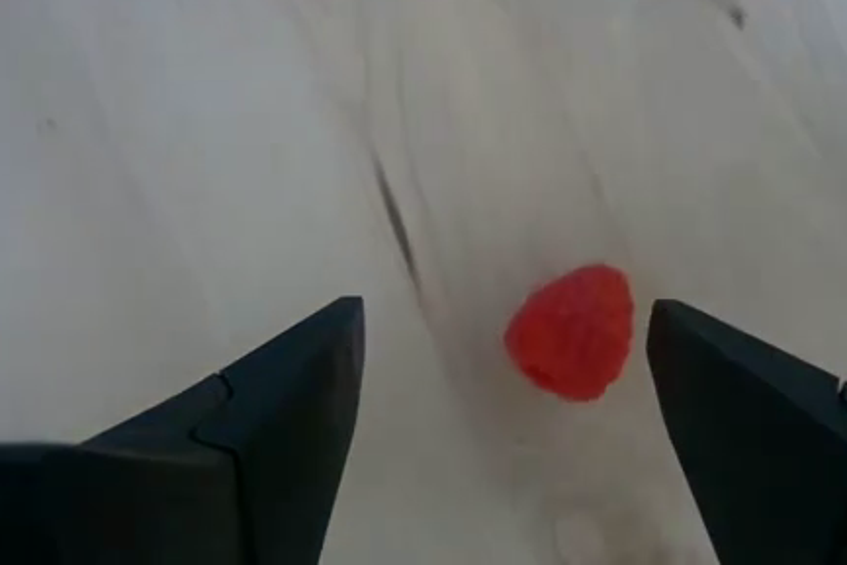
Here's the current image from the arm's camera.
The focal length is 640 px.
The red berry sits 5 inches from the camera.
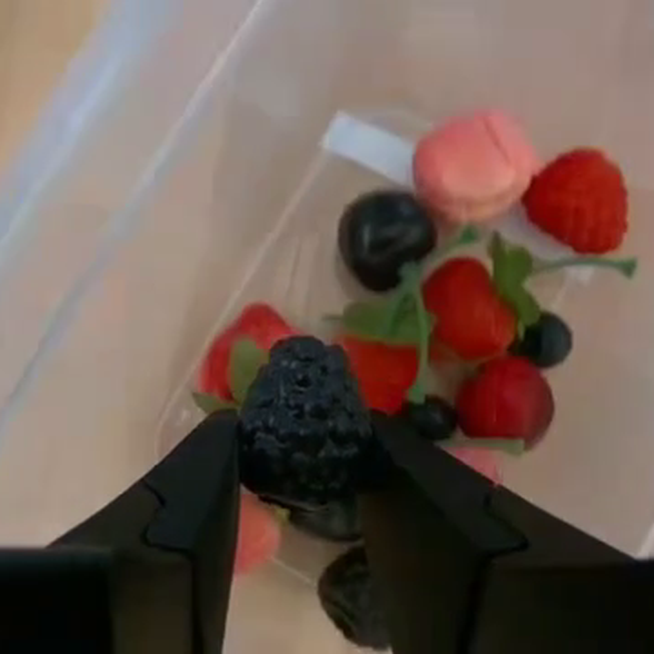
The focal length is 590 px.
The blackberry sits 4 inches from the camera.
